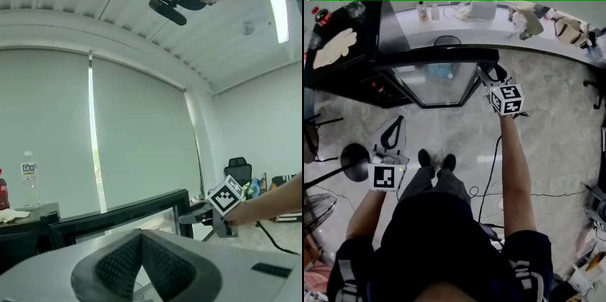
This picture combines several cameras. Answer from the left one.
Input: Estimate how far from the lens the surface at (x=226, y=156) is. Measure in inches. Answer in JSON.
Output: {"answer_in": 98.8}
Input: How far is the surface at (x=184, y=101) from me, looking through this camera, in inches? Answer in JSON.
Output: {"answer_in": 90.8}
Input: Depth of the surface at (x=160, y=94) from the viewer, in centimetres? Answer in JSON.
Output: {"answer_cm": 183.6}
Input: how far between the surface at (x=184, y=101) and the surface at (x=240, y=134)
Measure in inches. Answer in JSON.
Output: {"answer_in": 56.0}
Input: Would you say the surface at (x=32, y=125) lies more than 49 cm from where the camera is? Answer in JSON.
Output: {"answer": true}
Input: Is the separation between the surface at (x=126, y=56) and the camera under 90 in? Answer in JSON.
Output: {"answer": true}
